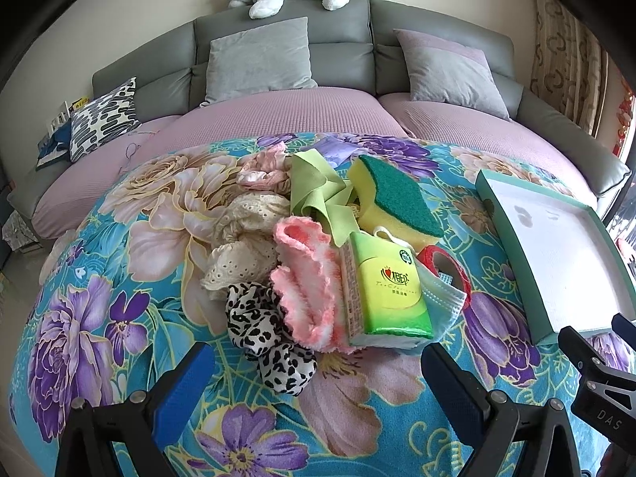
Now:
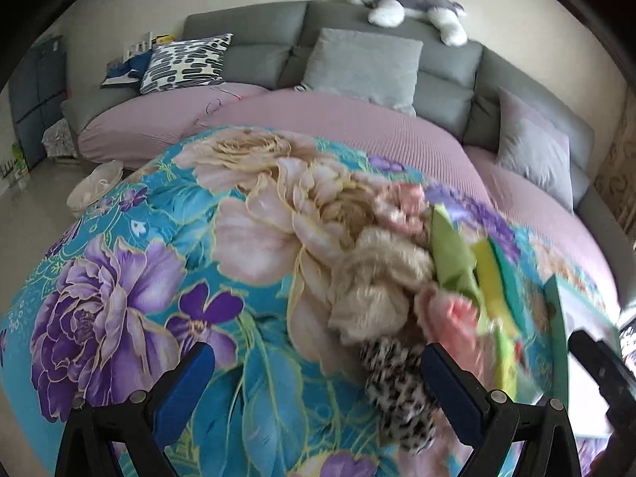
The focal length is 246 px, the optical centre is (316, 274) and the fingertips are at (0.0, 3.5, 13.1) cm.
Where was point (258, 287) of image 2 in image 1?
[160, 280]
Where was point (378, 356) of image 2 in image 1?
[228, 300]
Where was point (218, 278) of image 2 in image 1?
[132, 285]
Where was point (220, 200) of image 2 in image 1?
[130, 226]
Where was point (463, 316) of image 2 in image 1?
[298, 233]
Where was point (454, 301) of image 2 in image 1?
[283, 222]
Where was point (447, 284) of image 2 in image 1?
[296, 213]
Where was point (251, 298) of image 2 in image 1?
[154, 290]
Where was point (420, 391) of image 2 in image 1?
[268, 321]
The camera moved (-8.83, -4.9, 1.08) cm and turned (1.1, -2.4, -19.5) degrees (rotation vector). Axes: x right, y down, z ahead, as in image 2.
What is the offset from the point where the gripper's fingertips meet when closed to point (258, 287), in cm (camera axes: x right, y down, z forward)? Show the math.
Match in image 1: (160, 280)
Lens distortion: too large to triangulate
Estimated depth: about 19.4 cm
Right of the camera = (x - centre x) * depth / focal length = (258 - 316) * 19.4 / 246 = -4.6 cm
Down from the camera = (y - centre y) * depth / focal length = (287 - 274) * 19.4 / 246 = 1.0 cm
Offset = (right, down, depth) - fingertips = (-4.6, 1.0, 19.4) - (0.0, 3.5, 13.1) = (-4.6, -2.5, 6.3) cm
Between the fingers? no
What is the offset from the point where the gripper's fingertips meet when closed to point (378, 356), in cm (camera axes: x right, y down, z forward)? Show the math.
Match in image 1: (228, 300)
Lens distortion: small
Without the rotation = (228, 300) rotated by (-1.1, 2.4, 19.5) degrees = (235, 276)
Parallax in x = 235 - 378 = -143 px
Pixels from centre = 235 - 316 = -81 px
Depth = (focal length * move right - pixels from centre * move ahead) / parallax = (246 * (-8.83) - (-81) * 1.08) / (-143) = (-2172.18 - (-87.48)) / (-143) = -2084.7 / (-143) = 14.6 cm
Right of the camera: about 3.9 cm
Down from the camera: about 5.1 cm
Offset = (right, down, depth) - fingertips = (3.9, 5.1, 14.6) - (0.0, 3.5, 13.1) = (3.9, 1.6, 1.5) cm
Between the fingers? no
